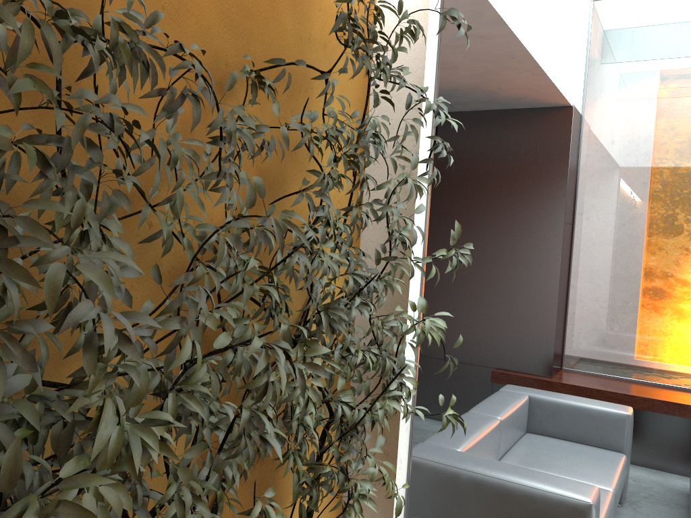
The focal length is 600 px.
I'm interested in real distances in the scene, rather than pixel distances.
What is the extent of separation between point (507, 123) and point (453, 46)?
6.00 ft

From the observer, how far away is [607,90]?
5.51 m

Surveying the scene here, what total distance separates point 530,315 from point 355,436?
367 centimetres

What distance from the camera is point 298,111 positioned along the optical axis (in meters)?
2.16

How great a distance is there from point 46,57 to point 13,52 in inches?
15.6

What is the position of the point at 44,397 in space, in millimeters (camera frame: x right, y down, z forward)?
(-573, 264, 1140)

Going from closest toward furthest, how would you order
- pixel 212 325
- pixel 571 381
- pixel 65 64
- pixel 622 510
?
pixel 212 325 → pixel 65 64 → pixel 622 510 → pixel 571 381

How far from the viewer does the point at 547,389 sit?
522cm

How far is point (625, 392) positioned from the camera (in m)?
4.97

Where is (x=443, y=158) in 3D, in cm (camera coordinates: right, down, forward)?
(95, -98, 580)

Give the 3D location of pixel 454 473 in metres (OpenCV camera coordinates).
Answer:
(0.53, 1.03, 2.89)

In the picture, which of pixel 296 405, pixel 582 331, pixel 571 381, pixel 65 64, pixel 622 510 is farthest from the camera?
pixel 582 331

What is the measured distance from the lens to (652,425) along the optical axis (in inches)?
193

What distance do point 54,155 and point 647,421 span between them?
511 centimetres

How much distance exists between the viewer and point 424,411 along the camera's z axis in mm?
5911

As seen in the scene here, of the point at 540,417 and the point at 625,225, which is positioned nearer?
the point at 540,417

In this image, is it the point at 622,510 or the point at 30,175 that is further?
the point at 622,510

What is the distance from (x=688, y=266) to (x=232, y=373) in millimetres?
4728

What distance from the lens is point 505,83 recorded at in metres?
4.66

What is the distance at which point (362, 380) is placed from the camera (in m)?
2.45

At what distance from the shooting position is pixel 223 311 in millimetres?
1350

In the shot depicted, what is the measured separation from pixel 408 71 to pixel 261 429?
1515 mm

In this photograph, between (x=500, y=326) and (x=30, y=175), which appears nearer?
(x=30, y=175)
